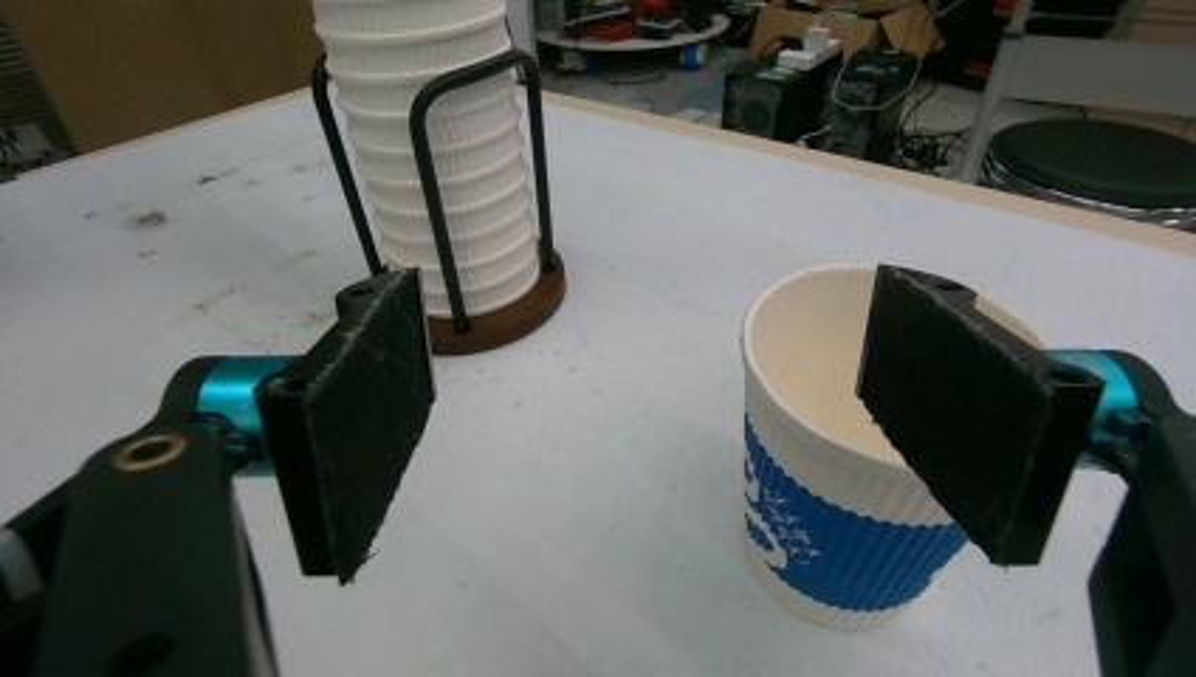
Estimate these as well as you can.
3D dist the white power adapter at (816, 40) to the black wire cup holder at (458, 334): 166.4 cm
